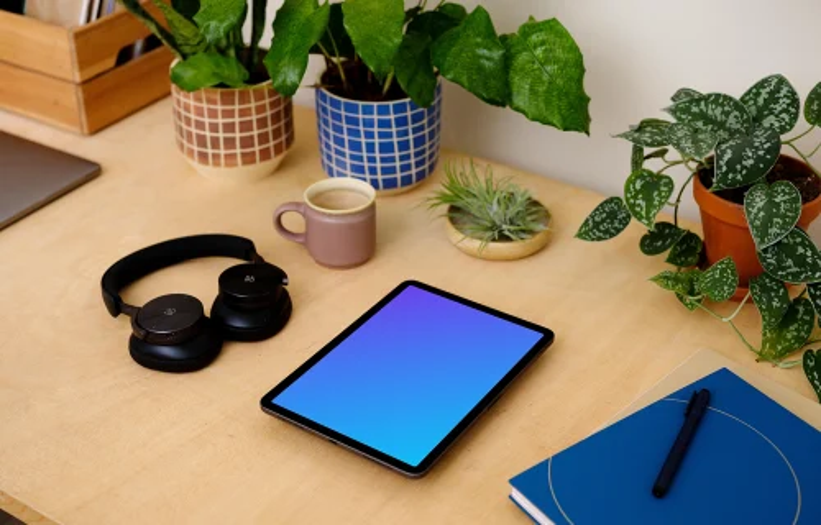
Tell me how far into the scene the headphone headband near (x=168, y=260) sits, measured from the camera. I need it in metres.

1.69 metres

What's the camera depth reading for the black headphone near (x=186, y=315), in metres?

1.56 metres

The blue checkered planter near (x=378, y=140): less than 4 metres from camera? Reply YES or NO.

YES

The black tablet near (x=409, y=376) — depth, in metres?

1.52 metres

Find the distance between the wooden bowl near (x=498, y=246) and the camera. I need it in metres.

1.70 metres

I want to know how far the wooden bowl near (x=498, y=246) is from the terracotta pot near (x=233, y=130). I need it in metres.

0.35 metres

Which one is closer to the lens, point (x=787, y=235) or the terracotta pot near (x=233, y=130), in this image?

point (x=787, y=235)

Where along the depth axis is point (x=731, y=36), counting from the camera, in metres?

1.73 metres

